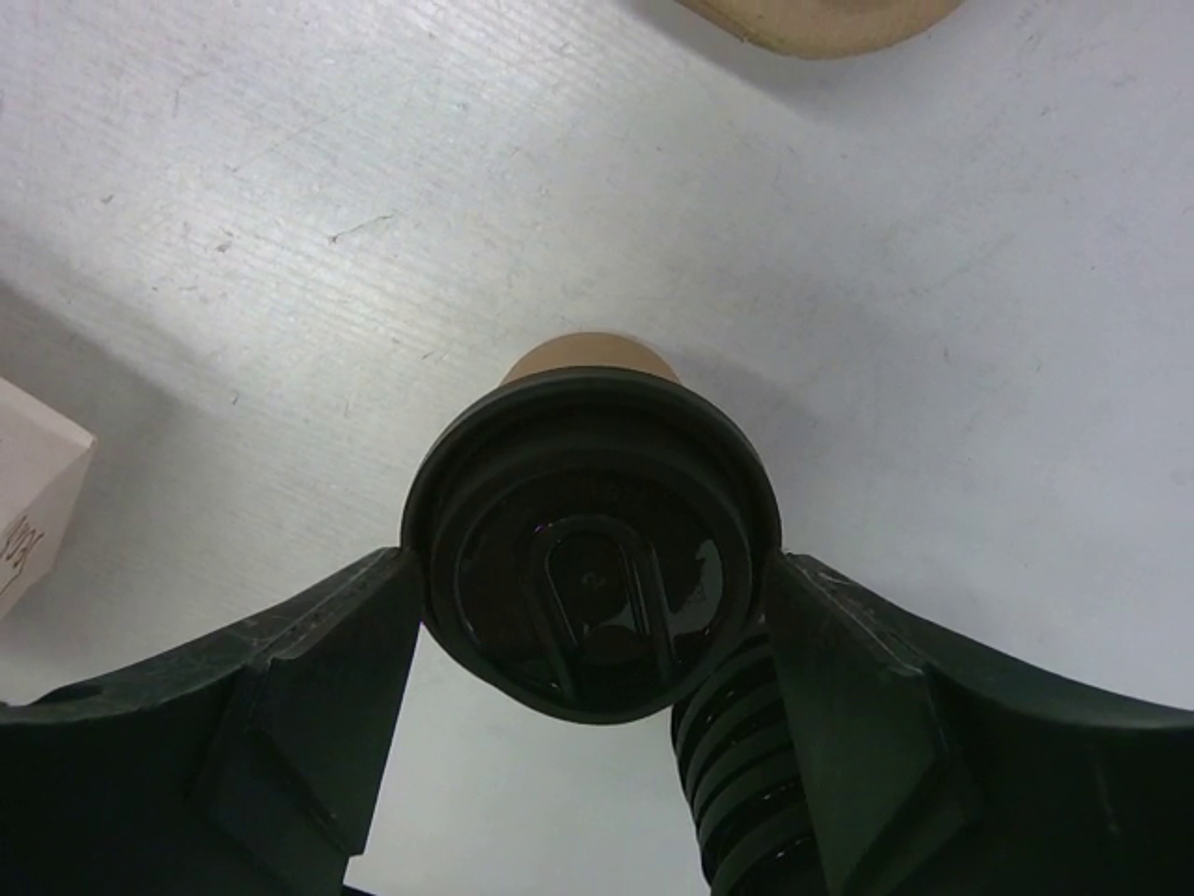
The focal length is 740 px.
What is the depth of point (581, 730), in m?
0.31
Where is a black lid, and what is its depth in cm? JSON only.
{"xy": [590, 521], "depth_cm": 15.0}
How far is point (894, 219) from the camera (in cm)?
22.7
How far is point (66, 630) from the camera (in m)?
0.29
